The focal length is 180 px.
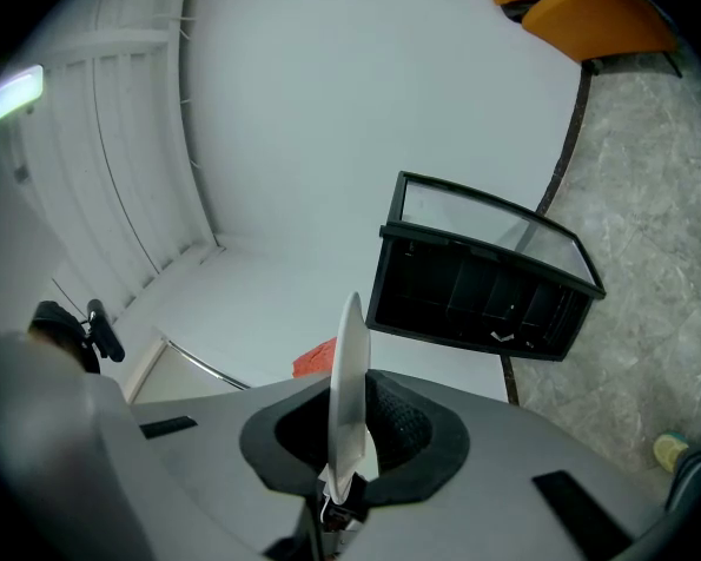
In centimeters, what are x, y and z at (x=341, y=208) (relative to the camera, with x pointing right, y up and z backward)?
(-6.8, 50.8, -120.0)

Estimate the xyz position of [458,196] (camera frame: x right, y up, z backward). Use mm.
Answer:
(470, 373, -662)

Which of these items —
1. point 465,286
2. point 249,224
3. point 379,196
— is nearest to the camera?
point 465,286

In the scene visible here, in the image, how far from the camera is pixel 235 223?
151.5 cm

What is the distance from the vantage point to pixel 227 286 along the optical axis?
1.33 metres

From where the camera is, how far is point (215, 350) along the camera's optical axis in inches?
37.36

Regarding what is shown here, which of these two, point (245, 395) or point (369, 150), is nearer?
point (245, 395)

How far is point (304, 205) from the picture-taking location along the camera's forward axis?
4.098 feet

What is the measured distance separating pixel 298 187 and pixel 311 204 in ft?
0.49

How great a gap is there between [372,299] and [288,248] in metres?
1.18

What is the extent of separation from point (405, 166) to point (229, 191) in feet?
4.69

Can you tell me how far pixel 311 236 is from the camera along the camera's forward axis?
1417 mm

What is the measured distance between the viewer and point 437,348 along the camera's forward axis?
3.327ft

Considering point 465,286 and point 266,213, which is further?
point 266,213

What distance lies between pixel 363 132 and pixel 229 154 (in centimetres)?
104.6

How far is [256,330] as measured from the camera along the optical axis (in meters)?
1.07

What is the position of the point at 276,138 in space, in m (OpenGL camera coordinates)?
(-0.495, 0.934, -0.953)

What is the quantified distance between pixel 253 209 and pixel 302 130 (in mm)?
769

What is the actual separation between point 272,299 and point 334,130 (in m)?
1.19

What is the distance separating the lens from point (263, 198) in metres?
1.28

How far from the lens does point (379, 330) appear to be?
0.67 metres

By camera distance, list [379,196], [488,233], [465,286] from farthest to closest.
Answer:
[379,196] > [465,286] > [488,233]

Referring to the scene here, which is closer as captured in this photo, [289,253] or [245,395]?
[245,395]
